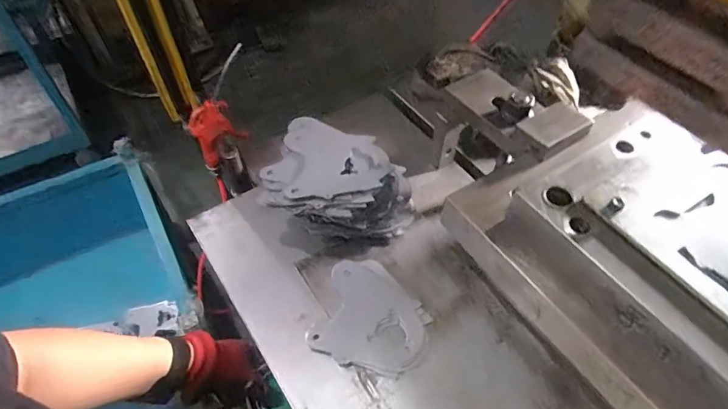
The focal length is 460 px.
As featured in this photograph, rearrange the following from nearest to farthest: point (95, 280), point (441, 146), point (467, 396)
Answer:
point (467, 396) → point (441, 146) → point (95, 280)

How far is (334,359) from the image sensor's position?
55.1cm

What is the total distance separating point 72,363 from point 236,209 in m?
0.330

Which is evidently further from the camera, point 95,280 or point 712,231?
point 95,280

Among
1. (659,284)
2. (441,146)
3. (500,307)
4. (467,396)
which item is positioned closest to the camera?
(659,284)

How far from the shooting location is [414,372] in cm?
54.4

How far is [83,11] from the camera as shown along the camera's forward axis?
2270 millimetres

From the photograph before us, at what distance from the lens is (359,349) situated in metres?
0.556

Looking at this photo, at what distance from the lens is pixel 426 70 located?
0.880m

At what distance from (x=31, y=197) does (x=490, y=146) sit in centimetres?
147.0

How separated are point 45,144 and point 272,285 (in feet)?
5.676

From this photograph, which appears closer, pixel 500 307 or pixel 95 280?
pixel 500 307

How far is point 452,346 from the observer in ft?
1.854

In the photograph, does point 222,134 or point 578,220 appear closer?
point 578,220

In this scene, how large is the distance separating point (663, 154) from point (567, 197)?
0.428 ft

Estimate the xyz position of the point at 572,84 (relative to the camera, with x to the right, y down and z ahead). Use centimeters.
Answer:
(32.6, -18.8, 74.3)

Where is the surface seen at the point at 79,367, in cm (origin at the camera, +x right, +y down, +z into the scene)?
(-25.8, 14.8, 41.1)

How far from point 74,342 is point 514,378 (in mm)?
465

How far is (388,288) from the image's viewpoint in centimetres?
60.4

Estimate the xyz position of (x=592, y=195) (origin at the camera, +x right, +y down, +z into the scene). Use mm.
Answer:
(224, -8, 458)

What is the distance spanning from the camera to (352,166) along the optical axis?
613 mm

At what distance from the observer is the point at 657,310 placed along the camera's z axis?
1.283ft

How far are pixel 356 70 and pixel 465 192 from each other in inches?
48.23
